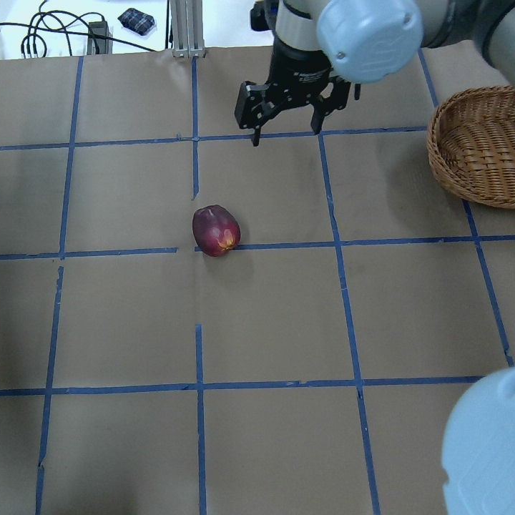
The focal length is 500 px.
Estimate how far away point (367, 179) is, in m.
0.923
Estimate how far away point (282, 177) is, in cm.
93.8
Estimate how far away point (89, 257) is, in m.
0.891
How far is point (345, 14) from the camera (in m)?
0.403
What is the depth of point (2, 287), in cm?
87.4
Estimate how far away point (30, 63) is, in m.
1.089
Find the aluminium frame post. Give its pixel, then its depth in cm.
(187, 30), 100.0 cm
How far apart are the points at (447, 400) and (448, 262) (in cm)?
23.1
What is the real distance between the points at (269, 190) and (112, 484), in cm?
56.3
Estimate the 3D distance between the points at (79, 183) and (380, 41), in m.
0.657
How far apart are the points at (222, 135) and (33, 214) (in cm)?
39.6
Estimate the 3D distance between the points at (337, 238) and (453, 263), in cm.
19.5
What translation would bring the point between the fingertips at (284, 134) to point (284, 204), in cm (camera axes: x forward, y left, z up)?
18.6, -3.7, -8.1
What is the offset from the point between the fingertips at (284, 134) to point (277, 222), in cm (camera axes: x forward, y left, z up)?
17.3, -2.1, -11.5
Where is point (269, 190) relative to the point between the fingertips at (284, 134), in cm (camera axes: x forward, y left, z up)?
20.3, -1.2, -5.4
